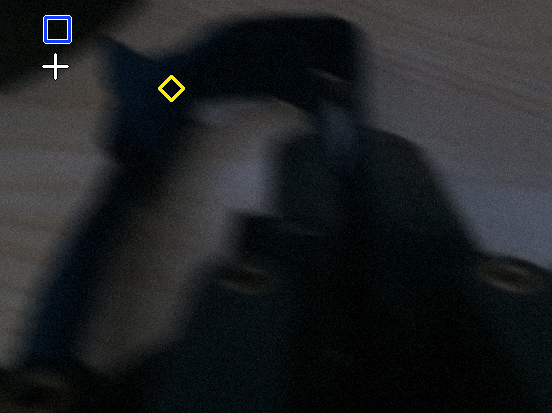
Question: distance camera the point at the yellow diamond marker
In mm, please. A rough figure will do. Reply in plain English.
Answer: The distance from the camera to the point at the yellow diamond marker comes out to 105mm.

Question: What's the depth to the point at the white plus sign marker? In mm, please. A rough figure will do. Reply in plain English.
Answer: From where the picture was taken, the point at the white plus sign marker is about 143mm away.

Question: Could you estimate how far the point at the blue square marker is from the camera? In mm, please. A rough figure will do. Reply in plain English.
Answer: The distance between the lens and the point at the blue square marker is 135mm.

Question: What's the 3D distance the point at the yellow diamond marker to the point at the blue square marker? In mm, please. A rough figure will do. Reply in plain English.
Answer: The point at the blue square marker lies at a distance from the point at the yellow diamond marker of about 47mm.

